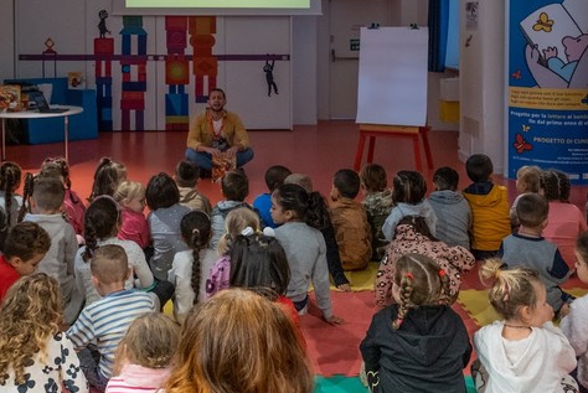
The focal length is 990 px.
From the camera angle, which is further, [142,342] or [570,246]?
[570,246]

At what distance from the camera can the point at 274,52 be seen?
1334 cm

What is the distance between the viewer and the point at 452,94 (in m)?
11.9

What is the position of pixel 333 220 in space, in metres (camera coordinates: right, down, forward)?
(0.23, 0.14, 5.72)

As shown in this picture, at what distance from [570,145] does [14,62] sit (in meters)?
7.63

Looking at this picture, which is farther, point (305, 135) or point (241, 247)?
point (305, 135)

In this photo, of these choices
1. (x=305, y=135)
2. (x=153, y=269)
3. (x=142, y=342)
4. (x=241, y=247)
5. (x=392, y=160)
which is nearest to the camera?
(x=142, y=342)

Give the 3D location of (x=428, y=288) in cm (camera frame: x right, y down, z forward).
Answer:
(48, 33, 350)

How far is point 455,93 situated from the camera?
1186 centimetres

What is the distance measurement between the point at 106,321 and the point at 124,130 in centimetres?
990

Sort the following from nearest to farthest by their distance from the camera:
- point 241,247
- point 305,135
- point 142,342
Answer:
point 142,342
point 241,247
point 305,135

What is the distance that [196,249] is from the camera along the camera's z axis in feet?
14.4

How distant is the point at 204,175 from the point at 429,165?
2.26 metres

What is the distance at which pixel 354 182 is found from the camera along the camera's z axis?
18.5ft

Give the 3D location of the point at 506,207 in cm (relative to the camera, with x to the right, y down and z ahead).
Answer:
(130, 7, 602)

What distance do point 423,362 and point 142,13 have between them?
10.3m

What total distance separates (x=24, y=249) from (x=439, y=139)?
29.3ft

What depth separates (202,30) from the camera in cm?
1324

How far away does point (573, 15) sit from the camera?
8.91m

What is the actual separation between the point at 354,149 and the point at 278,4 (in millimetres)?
2932

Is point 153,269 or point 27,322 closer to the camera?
point 27,322

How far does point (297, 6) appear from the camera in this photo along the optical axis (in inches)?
516

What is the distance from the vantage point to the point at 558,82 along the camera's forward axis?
9.00 m
